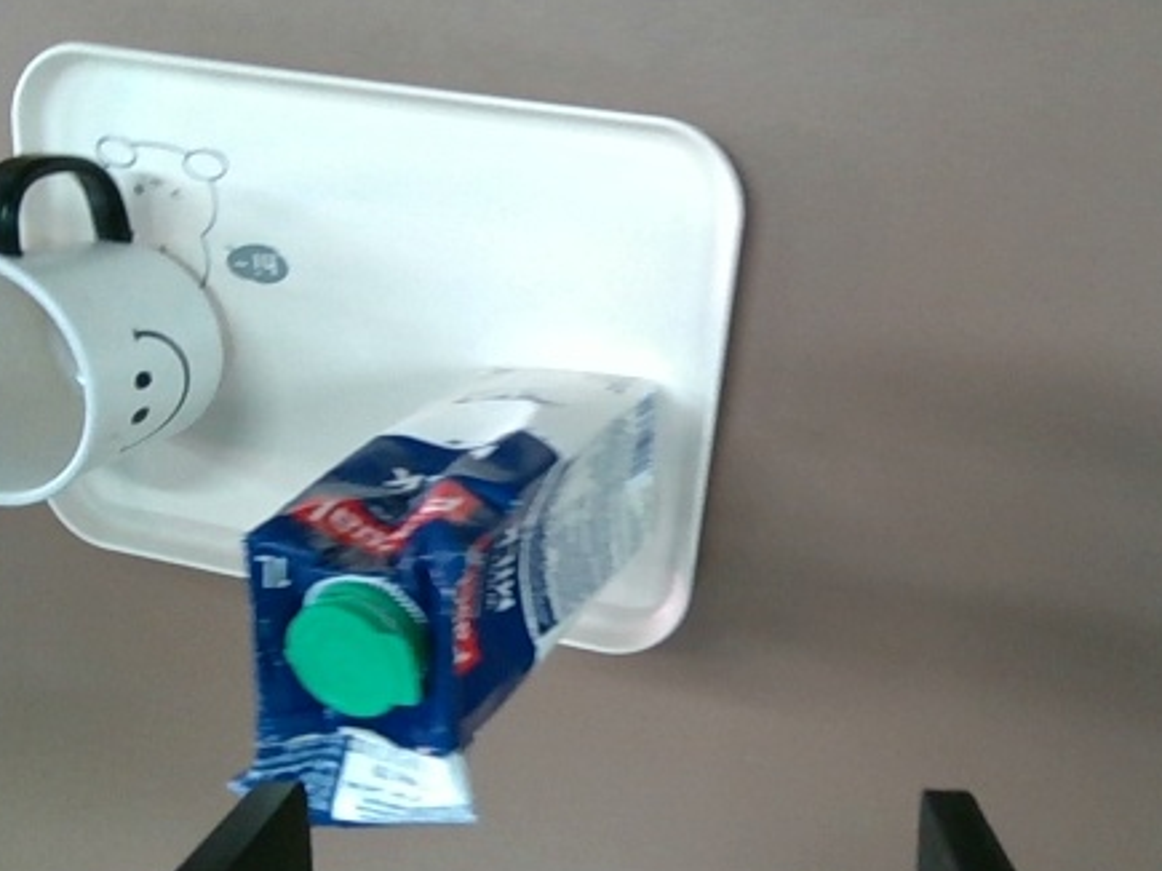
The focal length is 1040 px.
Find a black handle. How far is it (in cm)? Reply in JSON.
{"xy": [6, 180], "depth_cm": 37.3}
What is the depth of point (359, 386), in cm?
44.6
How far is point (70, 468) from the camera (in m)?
0.38
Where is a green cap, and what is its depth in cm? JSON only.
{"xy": [356, 642], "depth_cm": 24.5}
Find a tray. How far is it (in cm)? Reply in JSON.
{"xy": [385, 236], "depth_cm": 42.6}
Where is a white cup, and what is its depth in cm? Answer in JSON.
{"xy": [20, 370], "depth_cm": 44.1}
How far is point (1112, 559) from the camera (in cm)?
40.3
